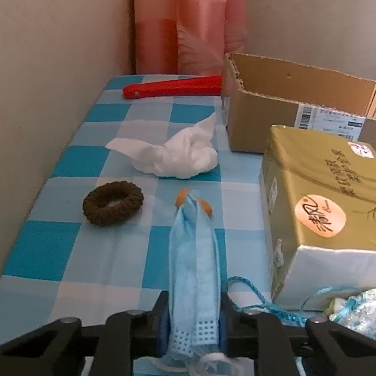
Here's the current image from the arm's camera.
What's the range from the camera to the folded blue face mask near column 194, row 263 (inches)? 5.3 in
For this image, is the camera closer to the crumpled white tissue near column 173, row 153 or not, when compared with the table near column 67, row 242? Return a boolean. false
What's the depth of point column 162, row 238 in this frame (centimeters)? 21.6 cm
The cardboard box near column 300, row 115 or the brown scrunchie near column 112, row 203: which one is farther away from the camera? the cardboard box
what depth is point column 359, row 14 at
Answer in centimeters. 91.6 cm
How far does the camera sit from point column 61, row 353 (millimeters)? 66 mm
